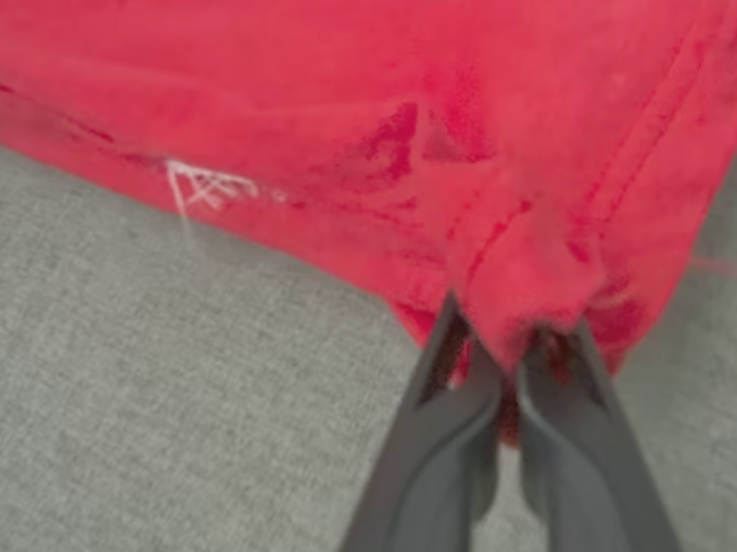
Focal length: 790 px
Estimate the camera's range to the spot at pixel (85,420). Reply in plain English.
The estimated depth of the spot at pixel (85,420) from the camera is 0.179 meters.
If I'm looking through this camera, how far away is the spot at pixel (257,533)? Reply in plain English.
The depth of the spot at pixel (257,533) is 0.158 meters.
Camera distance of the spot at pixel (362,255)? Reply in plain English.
In this image, the depth of the spot at pixel (362,255) is roughly 0.165 meters.
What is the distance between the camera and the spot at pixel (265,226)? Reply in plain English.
The estimated depth of the spot at pixel (265,226) from the camera is 0.175 meters.
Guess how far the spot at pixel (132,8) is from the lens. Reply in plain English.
Along the camera's viewing axis, the spot at pixel (132,8) is 0.209 meters out.
